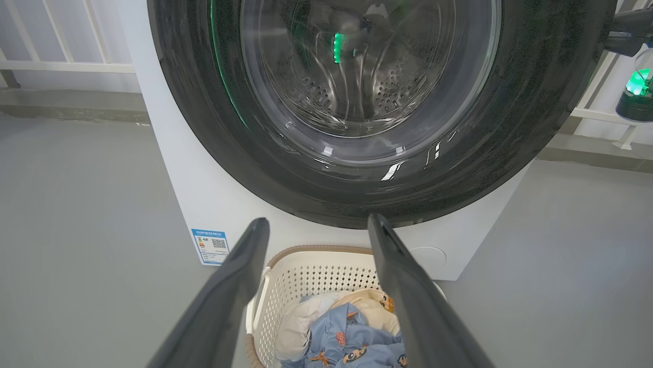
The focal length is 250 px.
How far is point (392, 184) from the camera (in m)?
0.373
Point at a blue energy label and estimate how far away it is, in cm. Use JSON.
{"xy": [209, 246], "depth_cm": 51.2}
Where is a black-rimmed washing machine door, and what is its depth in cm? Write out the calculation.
Pixel: (510, 127)
Edge pixels: (182, 114), (569, 114)
Apparent span = 569 - 182 = 387 px
Real span ≈ 46.8 cm
Depth = focal length · real span / apparent span = 250 · 46.8 / 387 = 30.2 cm
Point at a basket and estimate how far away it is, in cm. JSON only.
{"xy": [316, 276], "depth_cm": 50.2}
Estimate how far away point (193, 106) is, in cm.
31.4
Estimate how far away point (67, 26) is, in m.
1.004
